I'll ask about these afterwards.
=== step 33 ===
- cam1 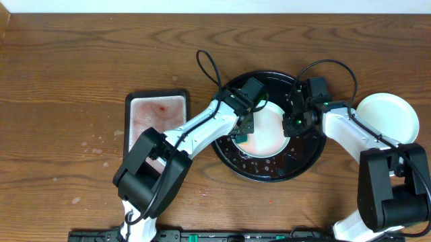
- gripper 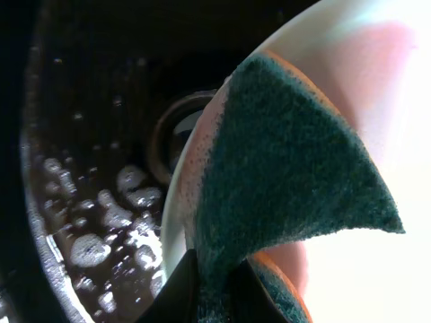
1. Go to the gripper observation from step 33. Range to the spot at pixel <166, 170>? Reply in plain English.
Approximately 105 mm.
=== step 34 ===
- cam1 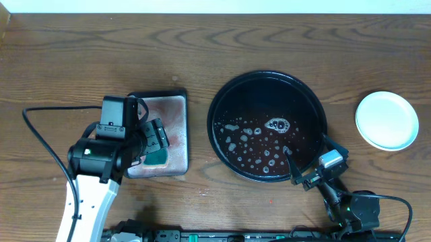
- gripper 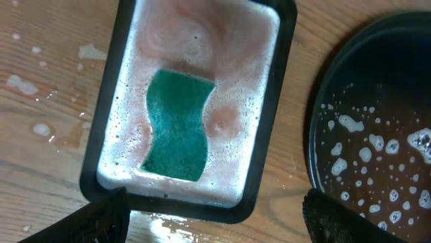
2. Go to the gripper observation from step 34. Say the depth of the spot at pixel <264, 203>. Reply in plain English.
It's 296 mm away.
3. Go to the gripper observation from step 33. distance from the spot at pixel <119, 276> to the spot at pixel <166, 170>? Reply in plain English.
The distance is about 48 mm.
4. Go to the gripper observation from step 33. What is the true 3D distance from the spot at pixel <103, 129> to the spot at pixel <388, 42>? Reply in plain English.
The distance is about 103 mm.
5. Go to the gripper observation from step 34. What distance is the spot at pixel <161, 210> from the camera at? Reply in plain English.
I'd estimate 250 mm.
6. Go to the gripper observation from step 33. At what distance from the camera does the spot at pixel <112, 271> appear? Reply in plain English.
It's about 114 mm away.
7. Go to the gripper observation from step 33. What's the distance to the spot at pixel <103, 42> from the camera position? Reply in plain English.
Roughly 93 mm.
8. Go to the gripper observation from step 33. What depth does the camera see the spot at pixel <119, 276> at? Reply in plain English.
It's roughly 115 mm from the lens.
